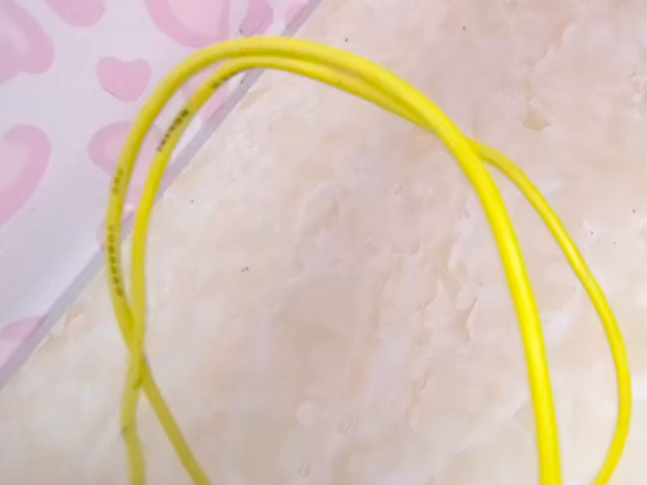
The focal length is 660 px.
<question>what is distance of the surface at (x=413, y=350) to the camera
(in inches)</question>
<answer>15.0 inches from the camera.</answer>
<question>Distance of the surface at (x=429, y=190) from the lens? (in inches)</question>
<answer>Its depth is about 17.1 inches.</answer>
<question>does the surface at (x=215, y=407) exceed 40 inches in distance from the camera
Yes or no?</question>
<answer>No</answer>
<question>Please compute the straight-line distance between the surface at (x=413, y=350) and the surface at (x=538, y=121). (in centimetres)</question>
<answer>I get 16.5 centimetres.</answer>
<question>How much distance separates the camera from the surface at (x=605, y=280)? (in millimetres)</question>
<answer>341 millimetres or so.</answer>
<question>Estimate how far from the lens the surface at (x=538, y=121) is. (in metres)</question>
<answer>It's roughly 0.421 metres from the lens.</answer>
